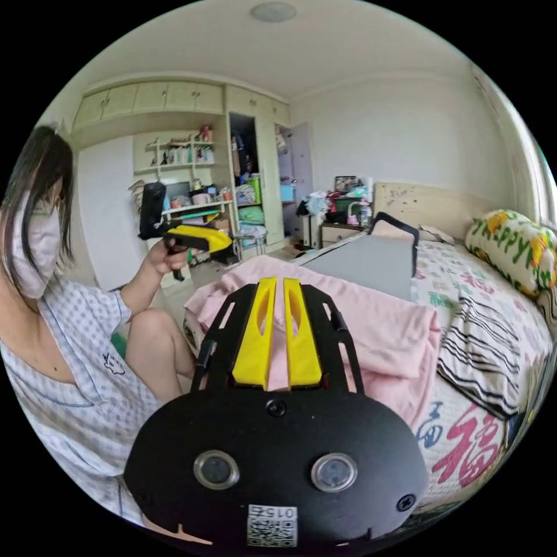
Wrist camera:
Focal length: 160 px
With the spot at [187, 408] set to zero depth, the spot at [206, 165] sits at 2.2 metres.
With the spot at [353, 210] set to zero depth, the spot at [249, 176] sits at 0.3 metres.
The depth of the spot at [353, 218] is 2.0 metres.
